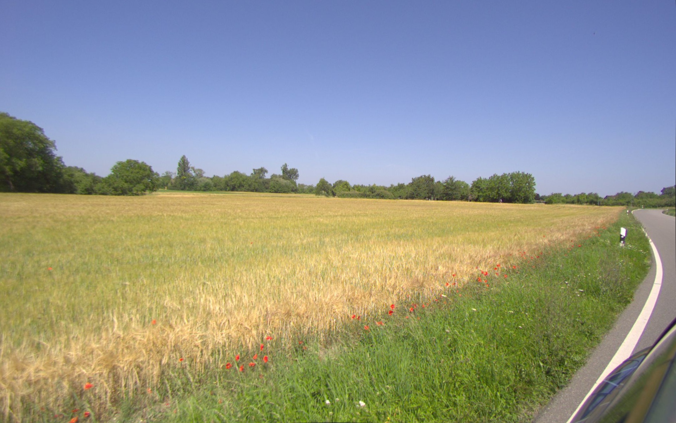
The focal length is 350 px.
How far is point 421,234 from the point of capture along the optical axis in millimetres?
16278

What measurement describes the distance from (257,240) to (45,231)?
7421mm

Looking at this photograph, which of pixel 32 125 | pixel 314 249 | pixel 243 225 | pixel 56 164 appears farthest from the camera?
pixel 56 164

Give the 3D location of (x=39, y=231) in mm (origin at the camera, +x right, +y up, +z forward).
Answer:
(-10191, -812, 12101)

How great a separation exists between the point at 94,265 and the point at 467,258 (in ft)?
28.4

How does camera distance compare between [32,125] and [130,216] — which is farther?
[32,125]

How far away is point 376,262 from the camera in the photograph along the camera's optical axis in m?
8.94

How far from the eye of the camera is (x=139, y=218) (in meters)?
19.2

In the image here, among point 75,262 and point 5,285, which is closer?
point 5,285

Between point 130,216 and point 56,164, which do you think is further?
point 56,164

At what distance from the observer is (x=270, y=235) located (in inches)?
547

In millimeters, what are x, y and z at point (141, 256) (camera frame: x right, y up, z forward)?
(-4712, -1155, 8584)

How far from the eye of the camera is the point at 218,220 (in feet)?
60.3

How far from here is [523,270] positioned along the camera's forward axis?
7.93m

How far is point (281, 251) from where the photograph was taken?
1059 centimetres

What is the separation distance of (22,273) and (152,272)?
2.34 metres

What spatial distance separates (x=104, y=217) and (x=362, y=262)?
16.3 m

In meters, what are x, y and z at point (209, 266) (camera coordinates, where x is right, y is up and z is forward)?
(-2.74, -1.25, 7.72)

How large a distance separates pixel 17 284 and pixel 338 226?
518 inches

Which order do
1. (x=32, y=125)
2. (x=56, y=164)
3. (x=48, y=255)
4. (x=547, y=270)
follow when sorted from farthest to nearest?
(x=56, y=164), (x=32, y=125), (x=48, y=255), (x=547, y=270)

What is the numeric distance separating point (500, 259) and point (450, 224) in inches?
550

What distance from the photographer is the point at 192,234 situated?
43.9ft

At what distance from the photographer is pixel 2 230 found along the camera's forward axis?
38.7 ft
